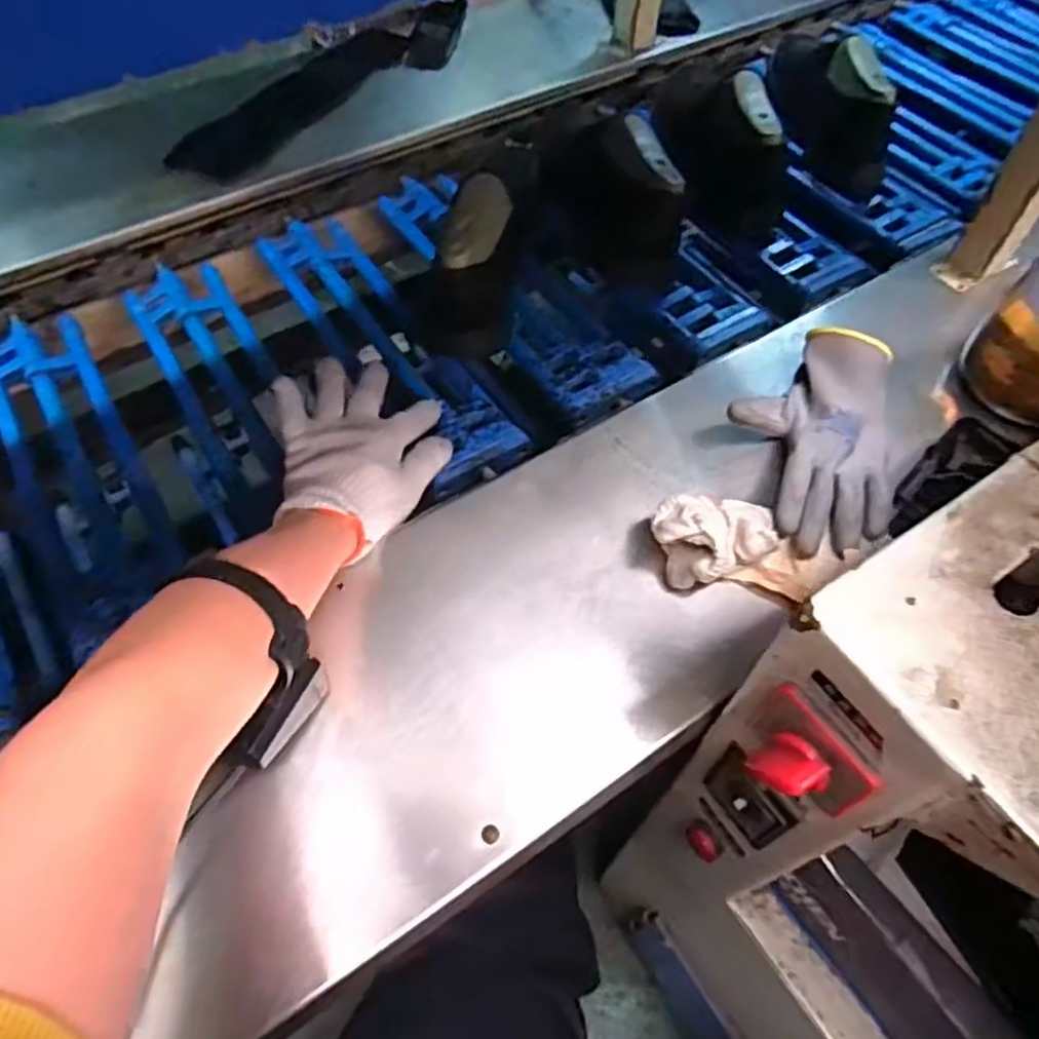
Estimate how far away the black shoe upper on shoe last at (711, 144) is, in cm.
79.1
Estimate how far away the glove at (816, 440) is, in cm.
56.2
